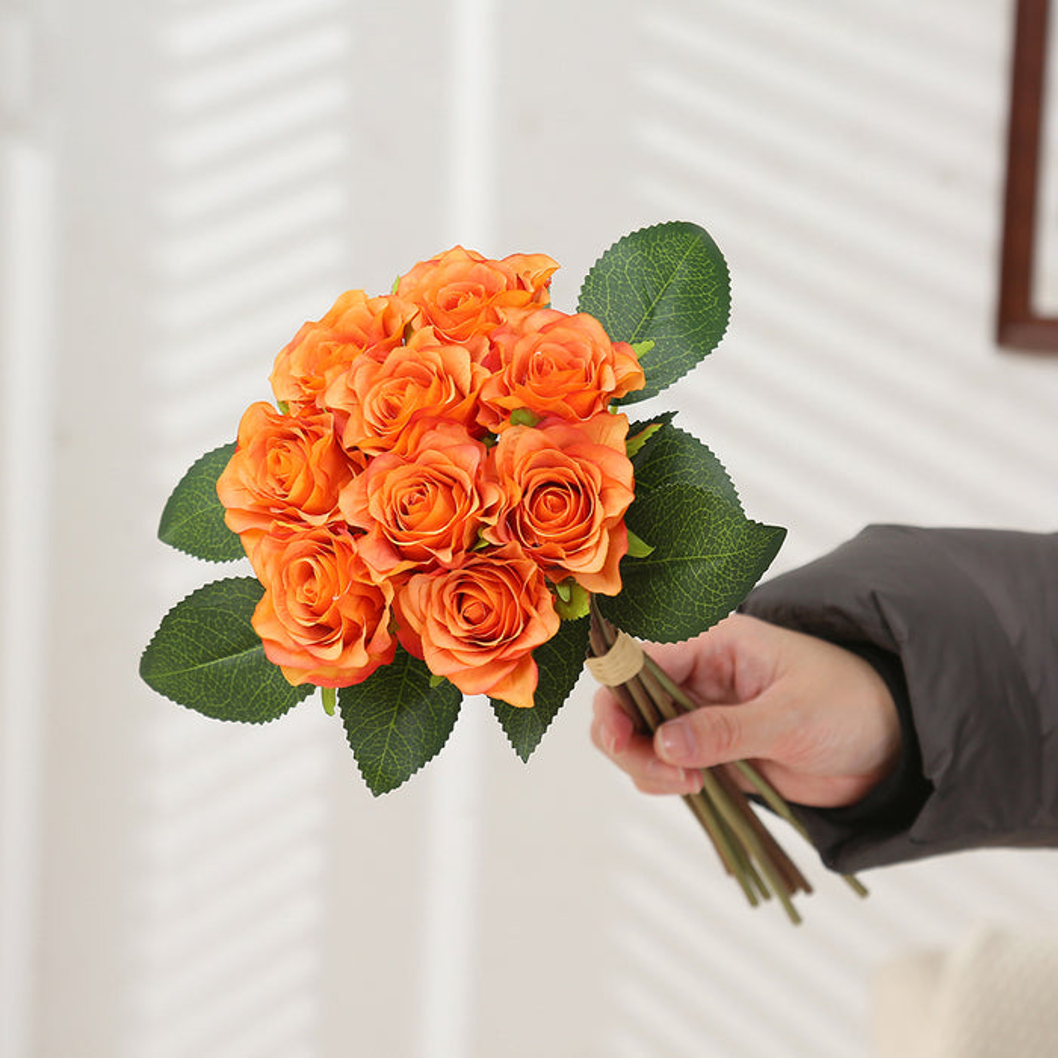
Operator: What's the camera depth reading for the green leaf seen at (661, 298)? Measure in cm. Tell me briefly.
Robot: It's 57.4 cm away.
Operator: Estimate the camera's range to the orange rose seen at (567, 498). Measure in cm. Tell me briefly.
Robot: Roughly 51.6 cm.
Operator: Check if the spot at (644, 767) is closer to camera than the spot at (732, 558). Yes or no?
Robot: No
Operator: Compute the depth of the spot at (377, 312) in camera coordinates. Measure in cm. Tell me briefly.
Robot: It's roughly 55.4 cm from the lens.
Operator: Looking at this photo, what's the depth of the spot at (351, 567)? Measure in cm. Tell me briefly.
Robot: I'd say 52.1 cm.
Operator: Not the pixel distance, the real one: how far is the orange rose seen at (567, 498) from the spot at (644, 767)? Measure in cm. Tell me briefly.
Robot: Just about 21.9 cm.
